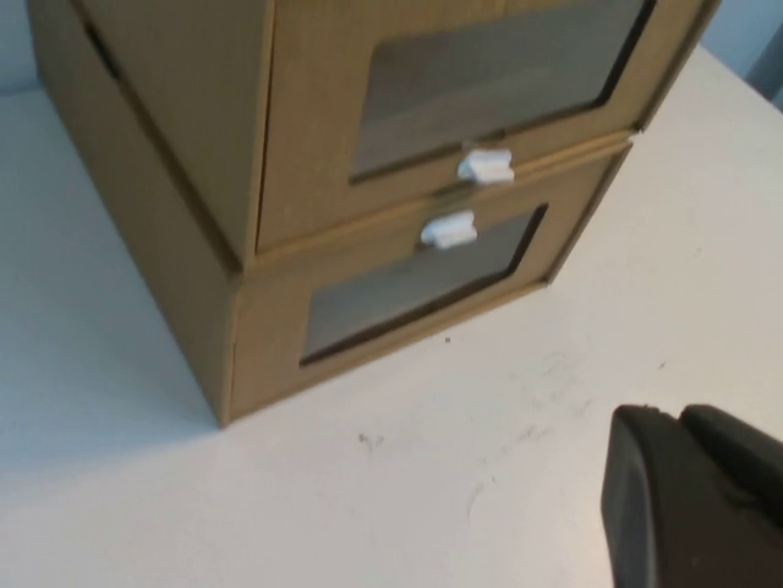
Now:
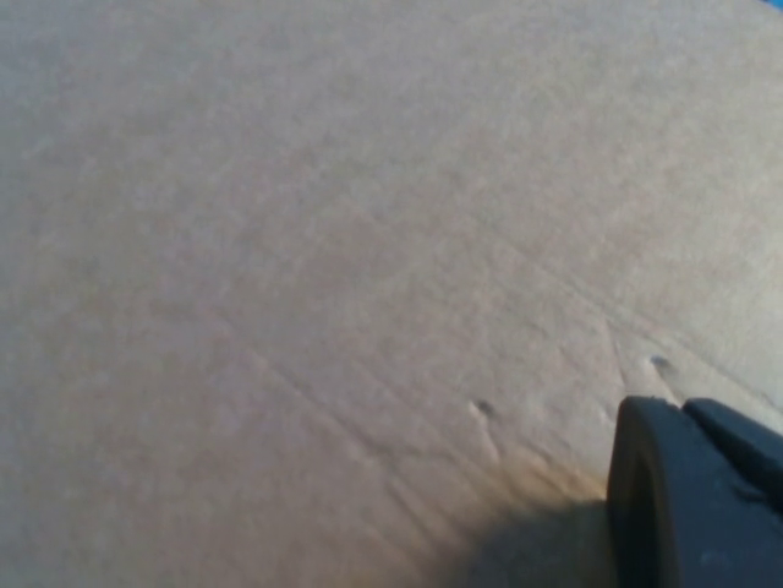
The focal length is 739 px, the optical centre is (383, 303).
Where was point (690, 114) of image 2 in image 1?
out of view
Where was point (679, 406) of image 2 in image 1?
on the gripper
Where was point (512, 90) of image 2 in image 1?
out of view
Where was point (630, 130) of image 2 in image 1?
out of view
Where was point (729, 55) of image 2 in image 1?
out of view
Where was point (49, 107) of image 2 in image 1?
out of view
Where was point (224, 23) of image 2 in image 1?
out of view
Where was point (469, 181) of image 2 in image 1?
out of view
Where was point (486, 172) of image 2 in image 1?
out of view
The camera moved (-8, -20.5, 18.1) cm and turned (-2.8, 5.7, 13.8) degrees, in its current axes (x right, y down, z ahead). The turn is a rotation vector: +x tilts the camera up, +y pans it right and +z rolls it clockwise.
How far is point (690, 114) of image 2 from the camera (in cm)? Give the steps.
In image 1: out of view, so can't triangulate
Depth by eye ≈ 19.6 cm
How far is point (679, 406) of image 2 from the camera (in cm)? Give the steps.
In image 1: it moves with the camera, so can't triangulate
Depth by eye ≈ 13.7 cm
